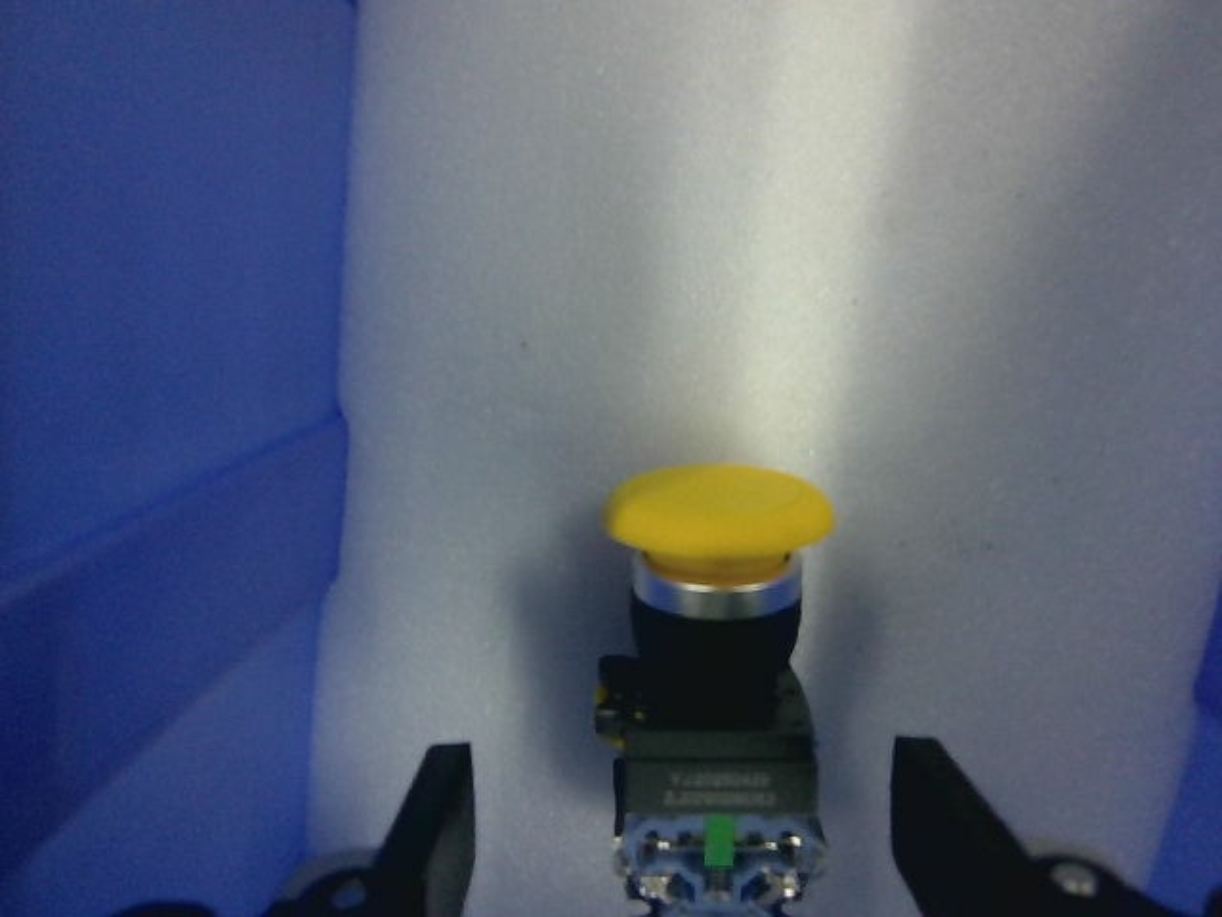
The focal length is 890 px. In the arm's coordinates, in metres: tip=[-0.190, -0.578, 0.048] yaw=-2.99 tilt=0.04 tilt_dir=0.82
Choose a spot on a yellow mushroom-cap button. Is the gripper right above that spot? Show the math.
Yellow mushroom-cap button: pixel (711, 524)
Spot straight below the gripper: (680, 778)
Error right in the image ≈ 0.005 m
Error up in the image ≈ 0.048 m
Image right, in the arm's axes = (cos(yaw), sin(yaw)) = (cos(-2.99), sin(-2.99)) = (-0.989, -0.151)
Image up, in the arm's axes = (-sin(yaw), cos(yaw)) = (0.151, -0.989)
Move = error right × image right + error up × image up = 0.005 × (-0.989, -0.151) + 0.048 × (0.151, -0.989) = (0.002, -0.048) m
Target = tip + move = (-0.190, -0.578) + (0.002, -0.048) = (-0.188, -0.626) m
Length of the move = √(0.002² + (-0.048)²) = 0.048 m
Lined up (within 0.02 m)? 0.048 ≥ 0.02, so no
